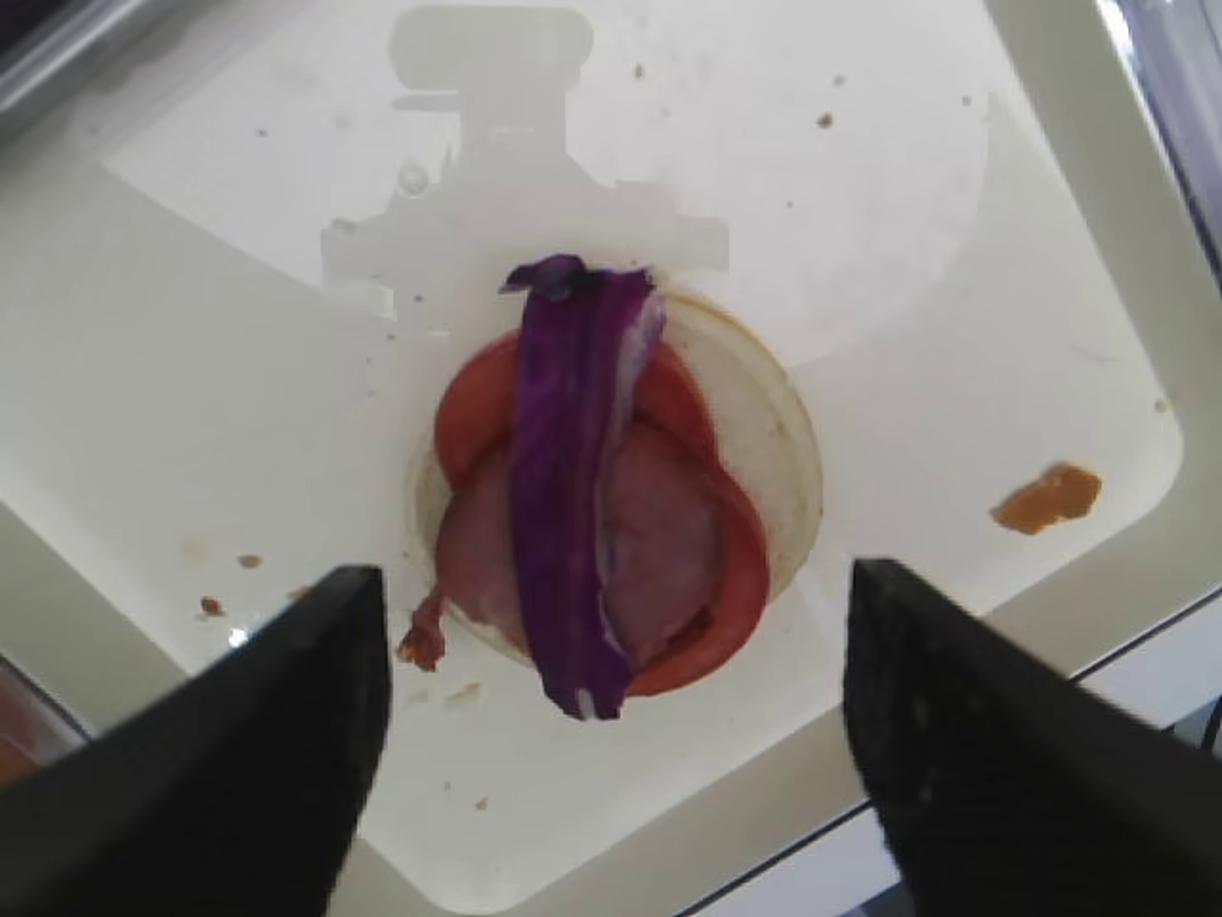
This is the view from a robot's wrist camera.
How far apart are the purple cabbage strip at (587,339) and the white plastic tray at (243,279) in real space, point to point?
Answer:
Roughly 78 mm
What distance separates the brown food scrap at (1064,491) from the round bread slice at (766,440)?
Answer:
Roughly 84 mm
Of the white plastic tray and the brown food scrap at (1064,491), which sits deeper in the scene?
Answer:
The brown food scrap
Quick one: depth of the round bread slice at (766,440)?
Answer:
Roughly 206 mm
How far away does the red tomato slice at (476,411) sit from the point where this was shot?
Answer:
Roughly 187 mm
